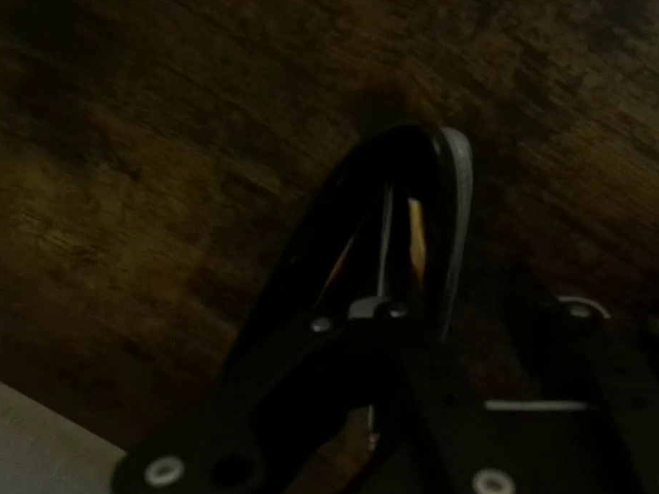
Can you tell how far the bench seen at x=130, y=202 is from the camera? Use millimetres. 260 millimetres.
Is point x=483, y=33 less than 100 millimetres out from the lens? No.
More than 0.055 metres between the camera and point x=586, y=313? Yes.
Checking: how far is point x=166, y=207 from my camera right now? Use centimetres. 25.7 centimetres.
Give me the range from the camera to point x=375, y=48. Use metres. 0.224 metres.
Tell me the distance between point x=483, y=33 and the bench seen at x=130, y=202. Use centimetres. 17.8 centimetres.
